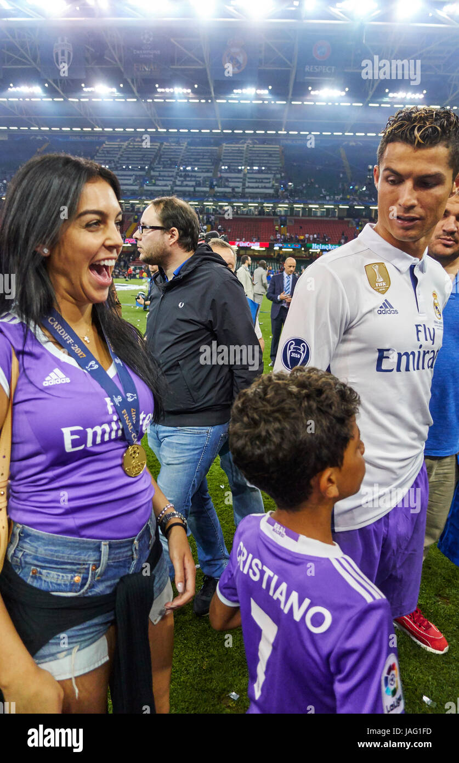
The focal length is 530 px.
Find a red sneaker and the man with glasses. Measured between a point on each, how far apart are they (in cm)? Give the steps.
Red sneaker: pixel (422, 632), depth ≈ 193.0 cm
Man with glasses: pixel (195, 367), depth ≈ 185.3 cm
Difference across the image ≈ 125.5 cm
Depth difference = 193.0 - 185.3 = 7.7 cm
Distance = sqrt(difference across the image^2 + depth difference^2) = sqrt(125.5^2 + 7.7^2) = 125.7 cm
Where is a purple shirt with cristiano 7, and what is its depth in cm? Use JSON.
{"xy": [310, 626], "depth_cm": 92.8}
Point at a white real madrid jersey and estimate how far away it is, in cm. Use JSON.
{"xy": [373, 355], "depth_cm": 123.3}
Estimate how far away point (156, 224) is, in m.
1.922
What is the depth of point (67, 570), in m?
1.006
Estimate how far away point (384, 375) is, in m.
1.238
